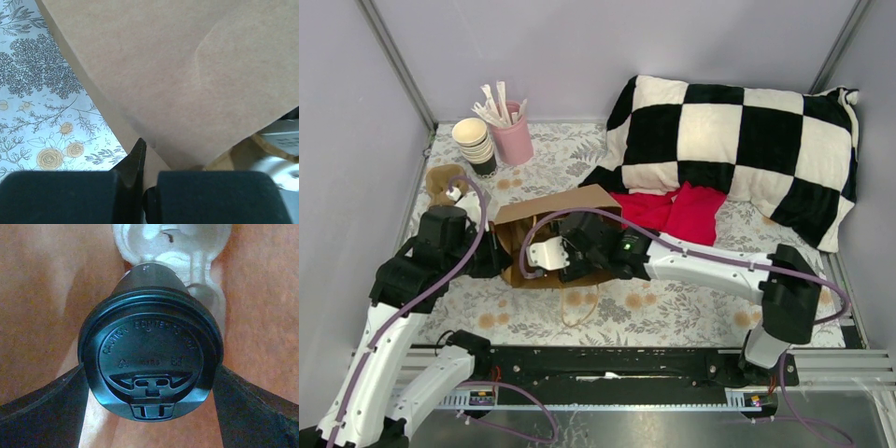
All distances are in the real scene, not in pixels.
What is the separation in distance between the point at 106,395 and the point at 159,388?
4.9 centimetres

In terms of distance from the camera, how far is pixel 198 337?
128 mm

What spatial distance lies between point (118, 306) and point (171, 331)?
0.099 ft

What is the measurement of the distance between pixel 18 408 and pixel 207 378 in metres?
0.094

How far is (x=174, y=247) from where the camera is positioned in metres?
0.251

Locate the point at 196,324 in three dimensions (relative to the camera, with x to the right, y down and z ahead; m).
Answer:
(0.024, -0.006, 0.127)

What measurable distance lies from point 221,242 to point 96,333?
0.185m

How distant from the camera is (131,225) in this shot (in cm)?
23.6

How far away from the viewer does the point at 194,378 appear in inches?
5.36

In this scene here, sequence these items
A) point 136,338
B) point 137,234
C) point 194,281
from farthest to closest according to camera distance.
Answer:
point 194,281 > point 137,234 > point 136,338

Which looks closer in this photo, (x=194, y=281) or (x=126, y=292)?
(x=126, y=292)

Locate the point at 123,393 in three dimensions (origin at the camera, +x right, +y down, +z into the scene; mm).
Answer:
(-12, 26, 112)

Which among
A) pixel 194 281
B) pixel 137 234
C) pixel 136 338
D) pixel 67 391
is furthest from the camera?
pixel 194 281

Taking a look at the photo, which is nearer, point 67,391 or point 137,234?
point 67,391

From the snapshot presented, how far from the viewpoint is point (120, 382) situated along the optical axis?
10.8cm

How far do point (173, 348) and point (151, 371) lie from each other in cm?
1.7

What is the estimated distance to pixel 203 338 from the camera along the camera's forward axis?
0.419 feet

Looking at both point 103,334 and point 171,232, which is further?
point 171,232

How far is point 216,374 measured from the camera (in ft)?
0.433

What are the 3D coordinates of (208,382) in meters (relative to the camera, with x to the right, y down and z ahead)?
(0.033, 0.026, 0.136)

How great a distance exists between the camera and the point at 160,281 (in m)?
0.159

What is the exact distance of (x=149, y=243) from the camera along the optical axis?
0.246 metres
